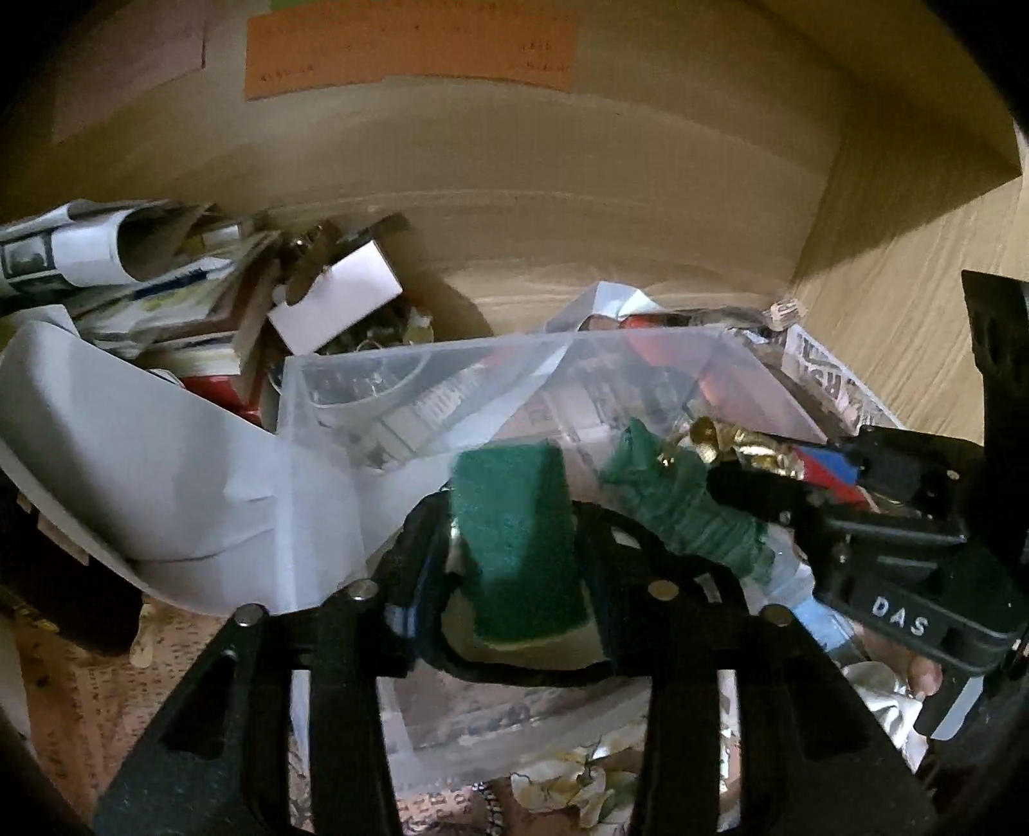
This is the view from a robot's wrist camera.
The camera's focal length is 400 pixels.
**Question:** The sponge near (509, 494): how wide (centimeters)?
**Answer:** ~3.0cm

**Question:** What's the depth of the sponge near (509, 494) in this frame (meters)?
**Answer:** ~0.111m

